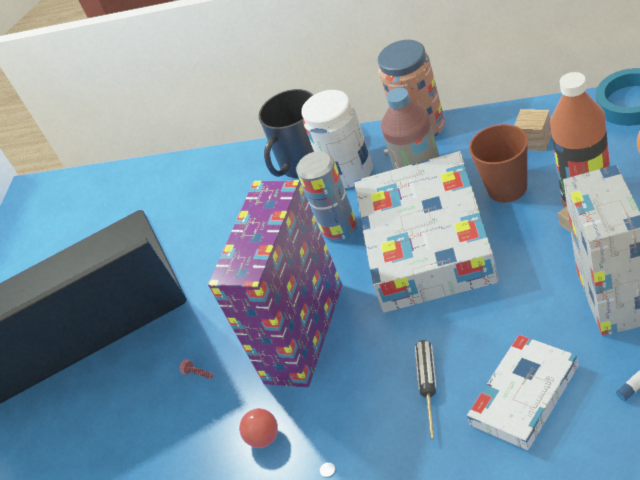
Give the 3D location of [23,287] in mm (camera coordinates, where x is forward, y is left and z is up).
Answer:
(1500, 460, -74)

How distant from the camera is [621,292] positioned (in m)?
1.101

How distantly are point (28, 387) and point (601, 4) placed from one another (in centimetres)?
105.5

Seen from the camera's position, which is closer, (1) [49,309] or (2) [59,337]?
(1) [49,309]

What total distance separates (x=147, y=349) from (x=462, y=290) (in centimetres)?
44.5

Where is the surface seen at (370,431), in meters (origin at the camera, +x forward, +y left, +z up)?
(1.156, -0.060, -0.229)

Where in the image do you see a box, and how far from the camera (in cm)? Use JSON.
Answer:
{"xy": [606, 246], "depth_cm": 104.5}

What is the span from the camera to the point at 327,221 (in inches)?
53.43

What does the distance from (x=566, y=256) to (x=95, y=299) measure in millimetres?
610

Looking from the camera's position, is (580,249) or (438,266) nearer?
(580,249)

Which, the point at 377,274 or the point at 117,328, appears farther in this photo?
the point at 117,328

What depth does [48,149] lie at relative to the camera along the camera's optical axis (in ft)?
10.640

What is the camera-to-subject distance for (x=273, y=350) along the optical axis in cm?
118.0

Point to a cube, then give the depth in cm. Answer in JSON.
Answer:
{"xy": [535, 128], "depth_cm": 137.2}

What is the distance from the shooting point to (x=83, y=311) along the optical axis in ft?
4.119

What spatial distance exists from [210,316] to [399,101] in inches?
15.68

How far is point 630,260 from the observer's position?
1065 mm

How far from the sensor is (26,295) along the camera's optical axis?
1485 mm

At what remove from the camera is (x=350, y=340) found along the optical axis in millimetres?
1259
